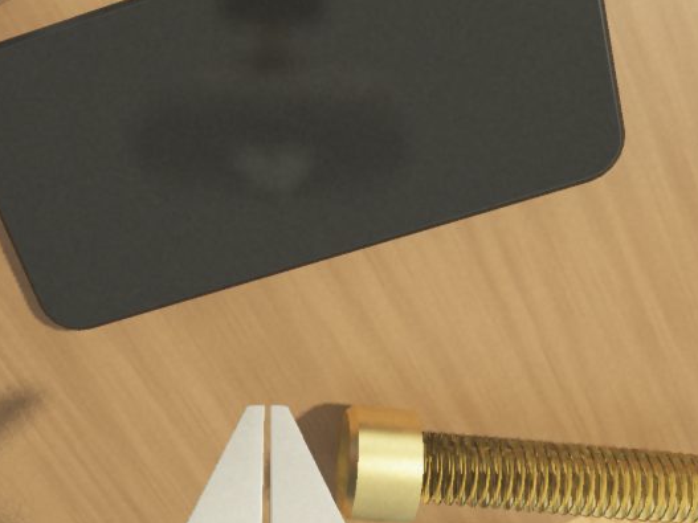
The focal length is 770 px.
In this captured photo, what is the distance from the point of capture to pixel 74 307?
0.199 m

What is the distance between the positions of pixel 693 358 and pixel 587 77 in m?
0.091

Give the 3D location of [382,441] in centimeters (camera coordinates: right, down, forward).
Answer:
(0.8, 4.7, 20.2)

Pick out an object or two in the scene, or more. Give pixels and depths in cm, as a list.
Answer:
- bolt (519, 475): 21.2 cm
- phone (285, 118): 18.9 cm

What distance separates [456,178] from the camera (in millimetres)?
198

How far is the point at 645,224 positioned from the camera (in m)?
0.216

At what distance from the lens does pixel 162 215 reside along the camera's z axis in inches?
7.62

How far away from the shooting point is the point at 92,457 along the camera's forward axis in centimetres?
22.3

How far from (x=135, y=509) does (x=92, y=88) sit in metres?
0.127

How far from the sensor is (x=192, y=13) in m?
0.179

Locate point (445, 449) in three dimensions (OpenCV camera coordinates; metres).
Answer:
(0.026, 0.051, 0.212)

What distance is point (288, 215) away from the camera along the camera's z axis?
0.646ft

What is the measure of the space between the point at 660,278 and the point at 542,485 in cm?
6.5

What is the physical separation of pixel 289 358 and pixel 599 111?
0.103 m

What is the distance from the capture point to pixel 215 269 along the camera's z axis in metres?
0.200
